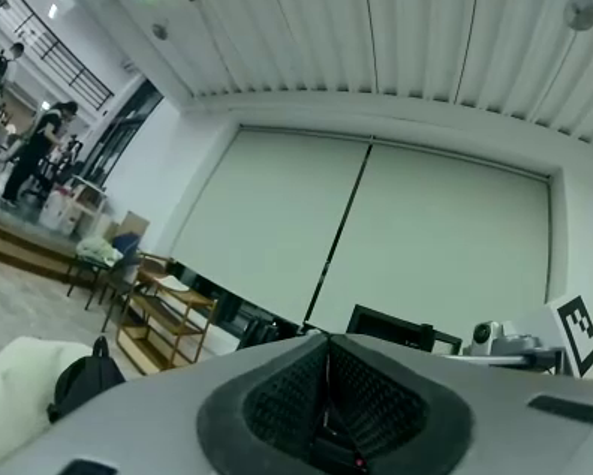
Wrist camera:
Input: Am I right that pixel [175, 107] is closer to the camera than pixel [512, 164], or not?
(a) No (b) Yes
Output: a
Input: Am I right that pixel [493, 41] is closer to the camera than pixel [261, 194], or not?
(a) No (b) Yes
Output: b
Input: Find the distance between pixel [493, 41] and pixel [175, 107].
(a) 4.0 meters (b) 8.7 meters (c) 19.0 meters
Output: a
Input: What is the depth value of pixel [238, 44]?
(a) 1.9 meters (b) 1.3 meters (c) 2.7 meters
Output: a
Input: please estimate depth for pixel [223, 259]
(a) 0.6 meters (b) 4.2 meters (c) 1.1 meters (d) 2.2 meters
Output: d
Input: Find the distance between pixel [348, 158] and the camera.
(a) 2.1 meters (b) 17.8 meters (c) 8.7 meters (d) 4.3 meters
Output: a
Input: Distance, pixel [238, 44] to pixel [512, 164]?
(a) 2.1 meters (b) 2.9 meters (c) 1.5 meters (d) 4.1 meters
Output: b
